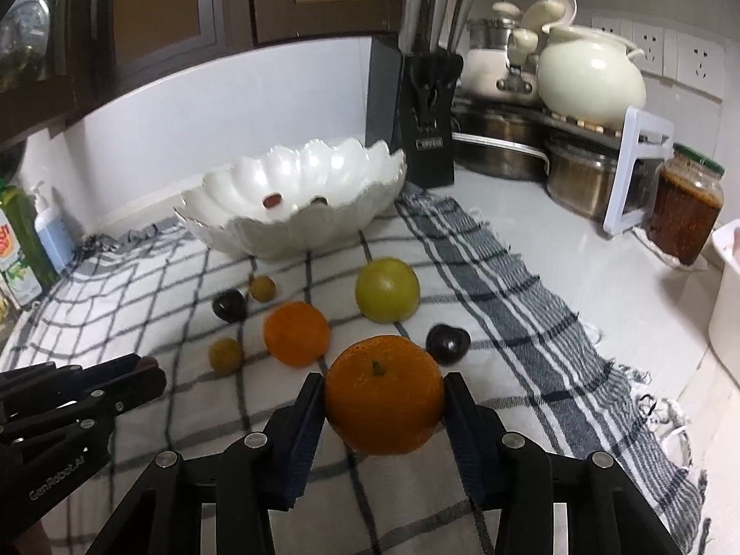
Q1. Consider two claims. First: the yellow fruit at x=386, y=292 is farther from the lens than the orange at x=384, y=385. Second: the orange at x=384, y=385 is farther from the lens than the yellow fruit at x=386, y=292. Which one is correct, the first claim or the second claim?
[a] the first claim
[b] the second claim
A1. [a]

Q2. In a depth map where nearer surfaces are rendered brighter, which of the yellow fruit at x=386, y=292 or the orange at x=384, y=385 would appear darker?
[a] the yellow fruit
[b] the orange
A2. [a]

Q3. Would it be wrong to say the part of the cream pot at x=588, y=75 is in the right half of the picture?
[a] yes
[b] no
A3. [b]

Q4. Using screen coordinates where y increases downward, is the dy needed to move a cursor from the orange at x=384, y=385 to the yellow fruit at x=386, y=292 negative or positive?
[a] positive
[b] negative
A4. [b]

